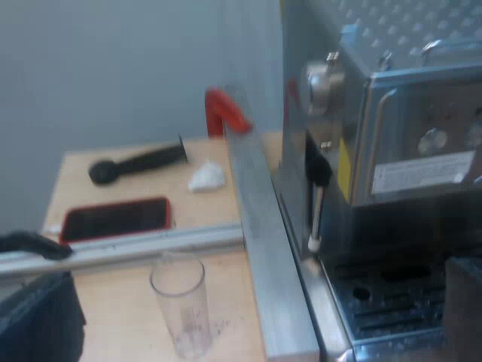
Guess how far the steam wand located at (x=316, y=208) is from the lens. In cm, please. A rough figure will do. Maybe 46 centimetres.
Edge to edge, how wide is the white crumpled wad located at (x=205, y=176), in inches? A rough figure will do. Around 2 inches across.
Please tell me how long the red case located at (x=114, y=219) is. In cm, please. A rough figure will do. 15 centimetres.
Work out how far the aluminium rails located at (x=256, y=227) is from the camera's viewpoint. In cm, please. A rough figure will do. 56 centimetres.
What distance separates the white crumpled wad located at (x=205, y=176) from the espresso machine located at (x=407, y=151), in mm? Just about 427 millimetres.
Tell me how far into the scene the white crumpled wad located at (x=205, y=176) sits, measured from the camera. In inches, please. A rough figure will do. It's 27 inches away.
